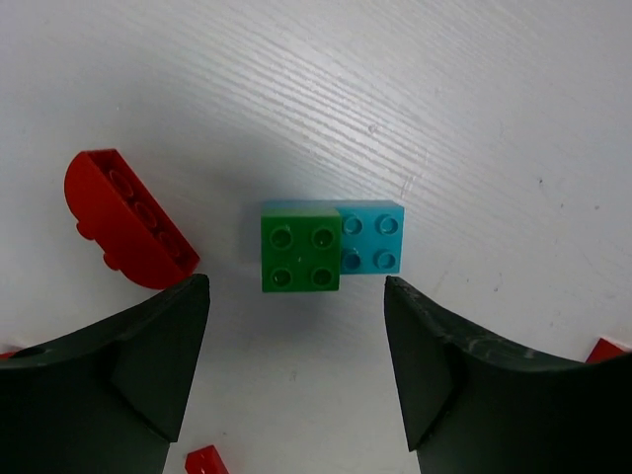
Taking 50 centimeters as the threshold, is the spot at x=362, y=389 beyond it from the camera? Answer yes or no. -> no
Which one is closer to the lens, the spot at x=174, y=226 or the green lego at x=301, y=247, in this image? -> the green lego at x=301, y=247
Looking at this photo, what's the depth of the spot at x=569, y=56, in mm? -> 182 millimeters
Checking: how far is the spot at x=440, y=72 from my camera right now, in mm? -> 178 millimeters
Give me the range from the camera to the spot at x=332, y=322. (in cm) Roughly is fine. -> 21 centimeters
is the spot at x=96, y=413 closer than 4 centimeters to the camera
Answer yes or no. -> no
